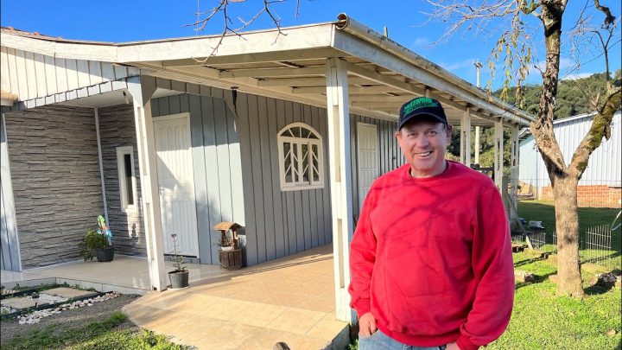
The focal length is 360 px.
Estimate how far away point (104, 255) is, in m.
5.879
